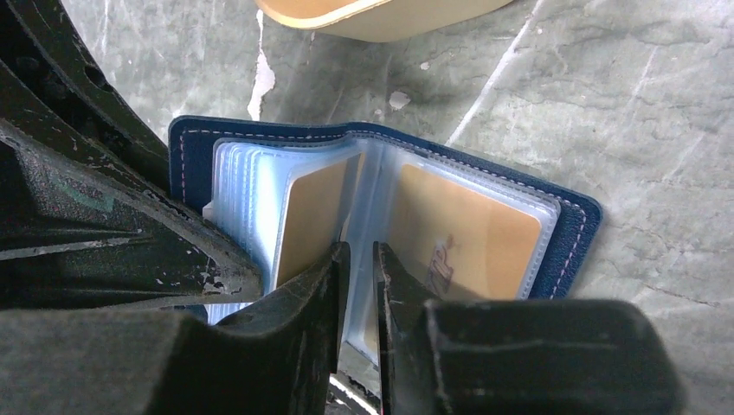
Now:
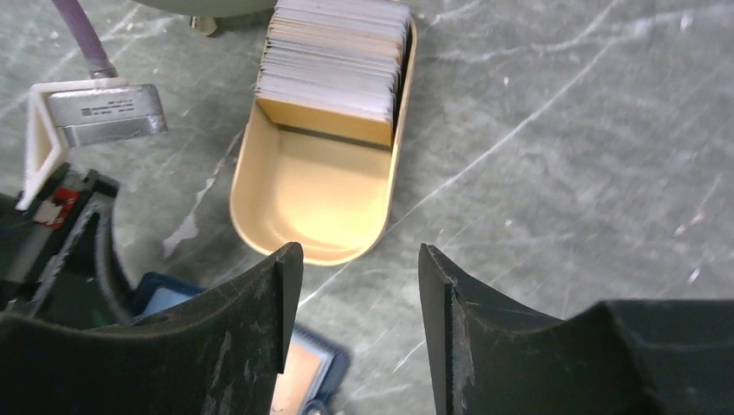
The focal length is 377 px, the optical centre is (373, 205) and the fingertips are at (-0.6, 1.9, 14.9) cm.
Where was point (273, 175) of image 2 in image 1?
out of view
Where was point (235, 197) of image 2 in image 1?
out of view
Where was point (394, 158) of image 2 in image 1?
out of view
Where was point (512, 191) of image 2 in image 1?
out of view
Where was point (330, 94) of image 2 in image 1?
out of view
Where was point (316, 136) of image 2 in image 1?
out of view
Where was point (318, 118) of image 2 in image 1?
out of view
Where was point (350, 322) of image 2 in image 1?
[580, 146]
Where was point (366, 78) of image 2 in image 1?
out of view
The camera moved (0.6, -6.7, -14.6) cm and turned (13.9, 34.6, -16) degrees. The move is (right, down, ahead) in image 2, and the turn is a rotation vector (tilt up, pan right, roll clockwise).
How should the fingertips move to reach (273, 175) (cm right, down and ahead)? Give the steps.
In image 1: out of view, so can't triangulate
Depth by eye ~ 27.9 cm
Right of the camera = (x - centre x) * depth / focal length = (273 - 373) * 27.9 / 377 = -7.4 cm
Down from the camera = (y - centre y) * depth / focal length = (175 - 205) * 27.9 / 377 = -2.2 cm
From the fingertips = (right, down, depth) - fingertips = (-7.4, -2.2, 27.9) - (-0.6, 1.9, 14.9) = (-6.8, -4.1, 13.0) cm
Between the fingers? no
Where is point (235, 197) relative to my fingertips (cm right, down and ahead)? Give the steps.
In image 1: out of view, so can't triangulate
Depth by eye ~ 24.2 cm
Right of the camera = (x - centre x) * depth / focal length = (235 - 373) * 24.2 / 377 = -8.9 cm
Down from the camera = (y - centre y) * depth / focal length = (197 - 205) * 24.2 / 377 = -0.5 cm
From the fingertips = (right, down, depth) - fingertips = (-8.9, -0.5, 24.2) - (-0.6, 1.9, 14.9) = (-8.3, -2.4, 9.3) cm
Between the fingers? no
